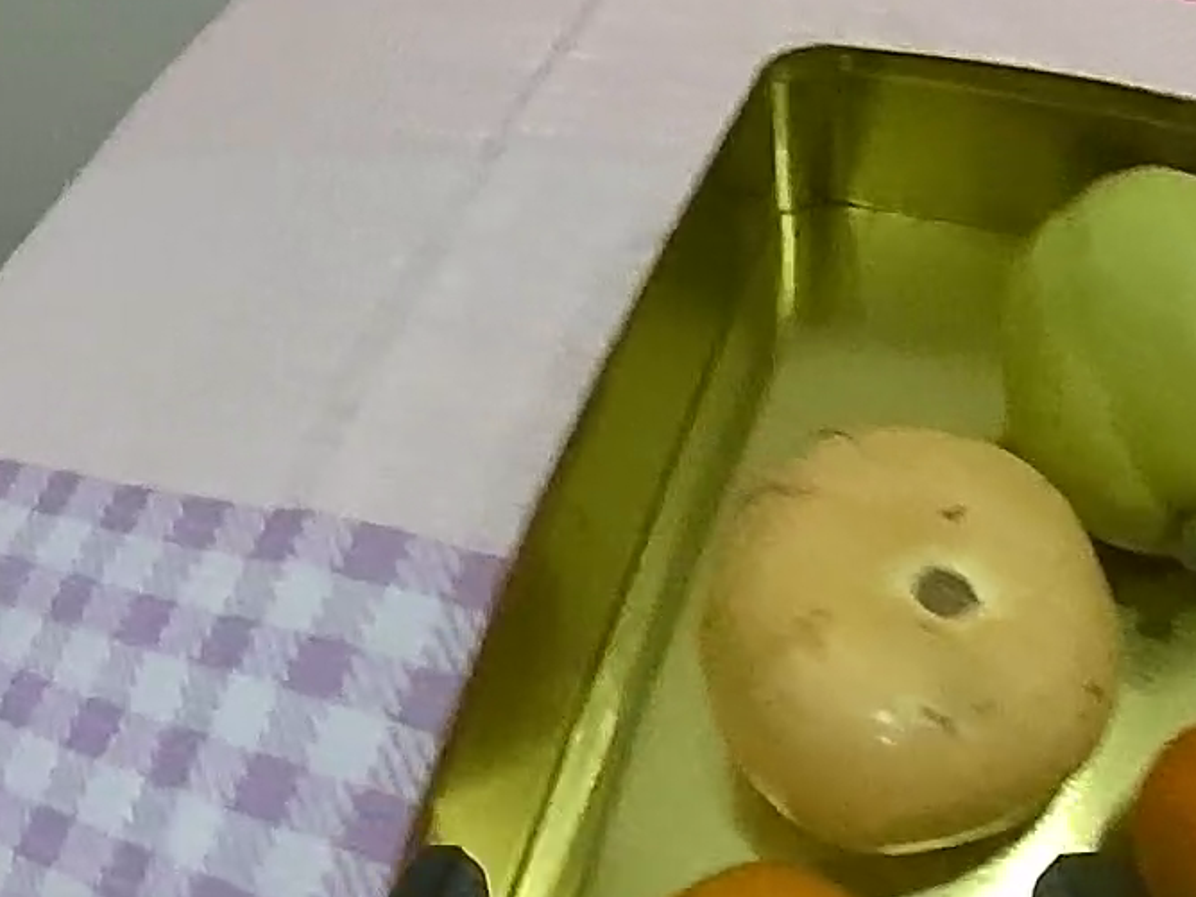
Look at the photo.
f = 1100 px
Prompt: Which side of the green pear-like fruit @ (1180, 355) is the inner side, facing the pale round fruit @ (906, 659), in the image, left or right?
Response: left

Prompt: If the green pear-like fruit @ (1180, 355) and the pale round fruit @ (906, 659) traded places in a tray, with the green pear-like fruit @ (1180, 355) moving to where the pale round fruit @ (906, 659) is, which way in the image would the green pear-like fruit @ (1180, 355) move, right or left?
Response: left

